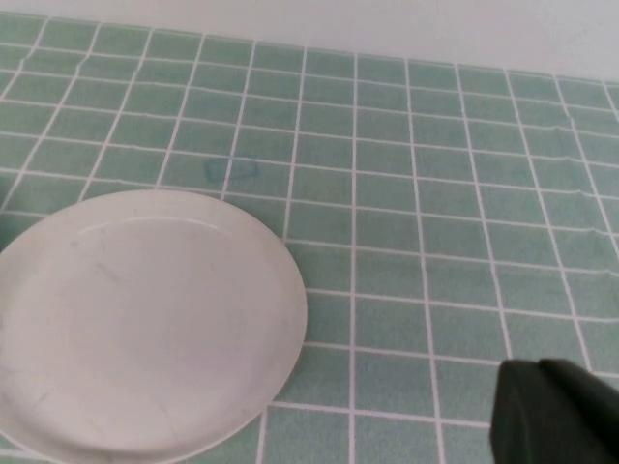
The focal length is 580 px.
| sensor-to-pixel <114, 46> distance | 55.3 cm |
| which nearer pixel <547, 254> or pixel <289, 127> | pixel <547, 254> |
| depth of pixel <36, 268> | 37.3 cm |
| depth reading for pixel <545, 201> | 47.0 cm |
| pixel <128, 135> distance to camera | 47.4 cm |
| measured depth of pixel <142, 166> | 45.2 cm |
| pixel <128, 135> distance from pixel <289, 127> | 13.3 cm |
